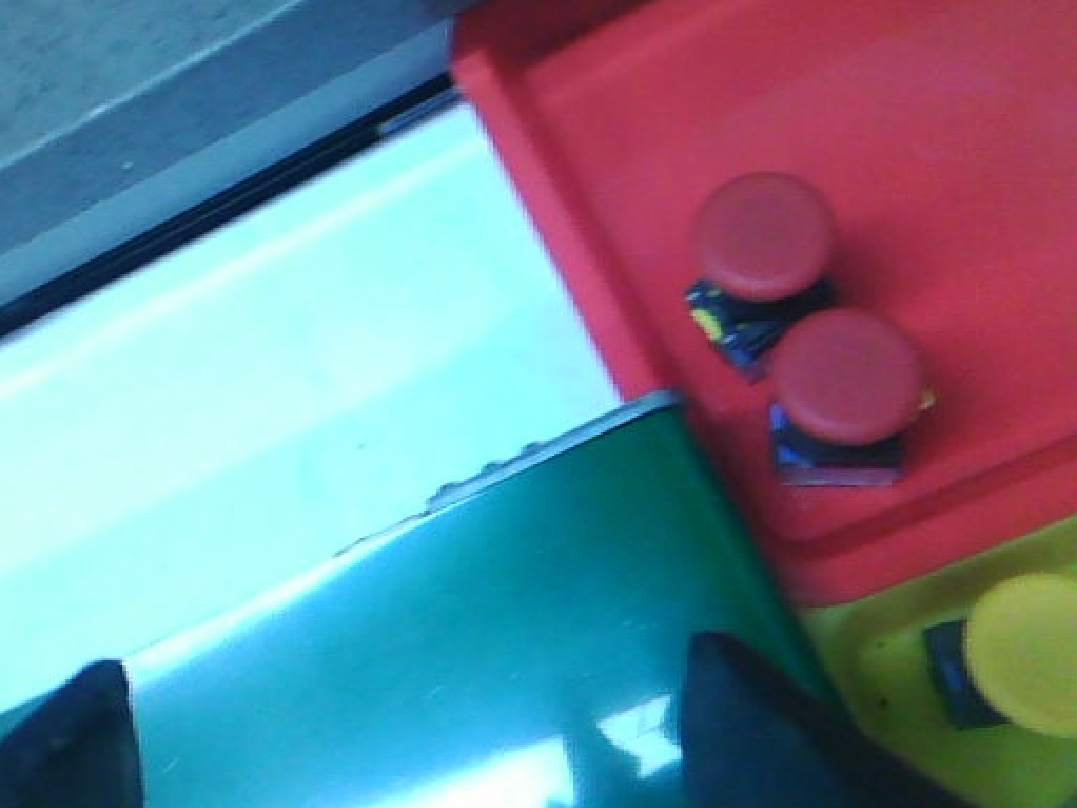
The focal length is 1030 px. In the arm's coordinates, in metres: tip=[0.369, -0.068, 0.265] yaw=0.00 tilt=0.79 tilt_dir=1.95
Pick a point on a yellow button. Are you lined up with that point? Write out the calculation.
Yellow button: at (1023, 625)
Going straight down, the gripper lands at: (644, 784)
Offset right in the image ≈ 0.091 m
Offset up in the image ≈ 0.031 m
Image right, in the arm's axes = (cos(yaw), sin(yaw)) = (cos(0.00), sin(0.00)) = (1.000, 0.000)
Image up, in the arm's axes = (-sin(yaw), cos(yaw)) = (0.000, 1.000)
Move = offset right × image right + offset up × image up = 0.091 × (1.000, 0.000) + 0.031 × (0.000, 1.000) = (0.091, 0.031) m
Target = tip + move = (0.369, -0.068) + (0.091, 0.031) = (0.460, -0.037) m
Distance to move = √(0.091² + 0.031²) = 0.096 m
Lined up (within 0.02 m)? 0.096 ≥ 0.02, so no
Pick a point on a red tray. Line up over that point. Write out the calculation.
Red tray: at (911, 87)
Going straight down, the gripper lands at: (644, 784)
Offset right in the image ≈ 0.107 m
Offset up in the image ≈ 0.226 m
Image right, in the arm's axes = (cos(yaw), sin(yaw)) = (cos(0.00), sin(0.00)) = (1.000, 0.000)
Image up, in the arm's axes = (-sin(yaw), cos(yaw)) = (0.000, 1.000)
Move = offset right × image right + offset up × image up = 0.107 × (1.000, 0.000) + 0.226 × (0.000, 1.000) = (0.107, 0.226) m
Target = tip + move = (0.369, -0.068) + (0.107, 0.226) = (0.476, 0.158) m
Distance to move = √(0.107² + 0.226²) = 0.250 m
Lined up already (within 0.02 m)? 0.250 ≥ 0.02, so no
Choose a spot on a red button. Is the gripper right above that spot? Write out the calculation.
Red button: at (766, 226)
Going straight down, the gripper lands at: (644, 784)
Offset right in the image ≈ 0.051 m
Offset up in the image ≈ 0.142 m
Image right, in the arm's axes = (cos(yaw), sin(yaw)) = (cos(0.00), sin(0.00)) = (1.000, 0.000)
Image up, in the arm's axes = (-sin(yaw), cos(yaw)) = (0.000, 1.000)
Move = offset right × image right + offset up × image up = 0.051 × (1.000, 0.000) + 0.142 × (0.000, 1.000) = (0.051, 0.142) m
Target = tip + move = (0.369, -0.068) + (0.051, 0.142) = (0.420, 0.074) m
Distance to move = √(0.051² + 0.142²) = 0.151 m
Lined up (within 0.02 m)? 0.151 ≥ 0.02, so no
